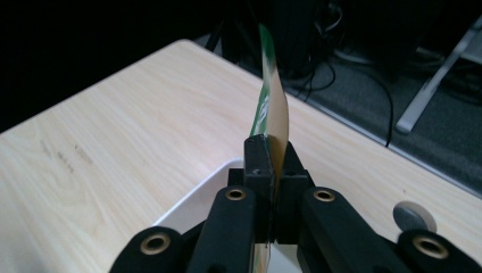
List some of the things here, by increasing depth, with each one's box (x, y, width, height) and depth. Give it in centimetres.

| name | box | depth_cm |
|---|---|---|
| black cable | [355, 68, 39, 80] | 127.1 |
| black cable | [283, 61, 53, 41] | 142.7 |

